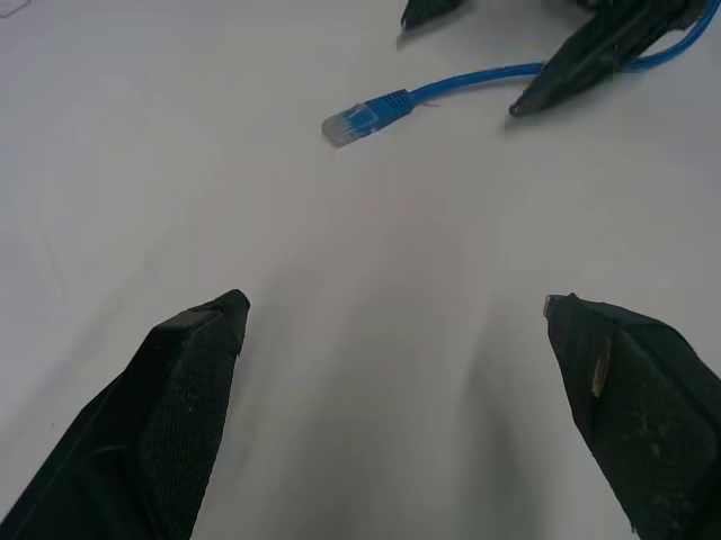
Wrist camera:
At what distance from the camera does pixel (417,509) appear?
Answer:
Roughly 11.5 centimetres.
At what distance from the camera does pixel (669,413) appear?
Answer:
Roughly 6.1 centimetres.
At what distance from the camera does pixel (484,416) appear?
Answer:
Roughly 12.7 centimetres.
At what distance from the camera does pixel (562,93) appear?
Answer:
Roughly 17.9 centimetres.
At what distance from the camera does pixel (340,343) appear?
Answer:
Roughly 13.8 centimetres.
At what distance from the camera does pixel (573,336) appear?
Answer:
Roughly 8.5 centimetres.
